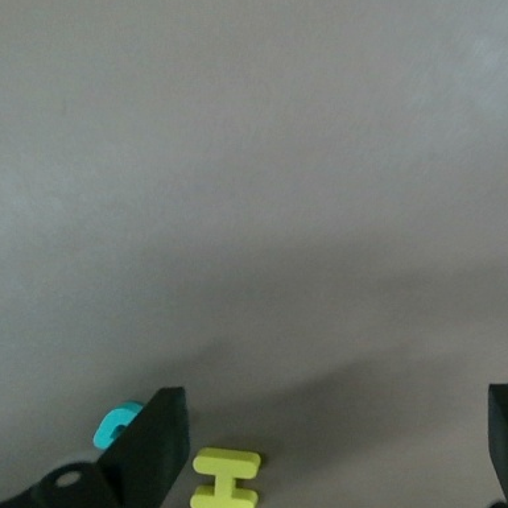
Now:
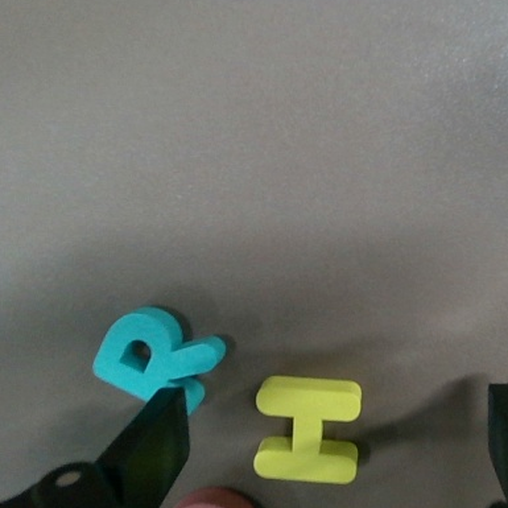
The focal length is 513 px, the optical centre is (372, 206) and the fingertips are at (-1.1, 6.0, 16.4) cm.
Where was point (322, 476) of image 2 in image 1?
out of view
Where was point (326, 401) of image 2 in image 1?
[235, 466]
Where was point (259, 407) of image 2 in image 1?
[195, 468]
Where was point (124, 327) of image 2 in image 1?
[112, 418]
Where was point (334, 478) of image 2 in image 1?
out of view
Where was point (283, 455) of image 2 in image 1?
[208, 498]
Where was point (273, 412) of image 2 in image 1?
[204, 471]
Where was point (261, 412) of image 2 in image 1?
[197, 471]
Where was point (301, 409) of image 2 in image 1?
[220, 470]
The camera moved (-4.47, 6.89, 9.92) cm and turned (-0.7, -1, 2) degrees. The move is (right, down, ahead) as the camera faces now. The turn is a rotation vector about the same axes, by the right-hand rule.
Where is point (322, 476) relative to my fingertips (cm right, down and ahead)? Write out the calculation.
In image 1: out of view, so can't triangulate
Estimated depth ≈ 15.6 cm
Right of the camera = (x - centre x) * depth / focal length = (322 - 372) * 15.6 / 513 = -1.5 cm
Down from the camera = (y - centre y) * depth / focal length = (476 - 206) * 15.6 / 513 = 8.2 cm
From the fingertips = (right, down, depth) - fingertips = (-1.5, 8.2, 15.6) - (-1.1, 6.0, 16.4) = (-0.4, 2.2, -0.8) cm
Between the fingers? no
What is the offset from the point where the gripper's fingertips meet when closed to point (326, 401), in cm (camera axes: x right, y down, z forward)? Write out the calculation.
In image 1: (235, 466)
Lens distortion: small
Corrected for the turn = (235, 466) rotated by (0.7, 1, -2) degrees = (254, 461)
Parallax in x = 254 - 326 = -72 px
Pixels from centre = 254 - 372 = -118 px
Depth = (focal length * move right - pixels from centre * move ahead) / parallax = (513 * (-4.47) - (-118) * 9.92) / (-72) = (-2293.11 - (-1170.56)) / (-72) = -1122.55 / (-72) = 15.6 cm
Right of the camera = (x - centre x) * depth / focal length = (326 - 372) * 15.6 / 513 = -1.4 cm
Down from the camera = (y - centre y) * depth / focal length = (401 - 206) * 15.6 / 513 = 5.9 cm
From the fingertips = (right, down, depth) - fingertips = (-1.4, 5.9, 15.6) - (-1.1, 6.0, 16.4) = (-0.3, -0.1, -0.8) cm
Between the fingers? yes
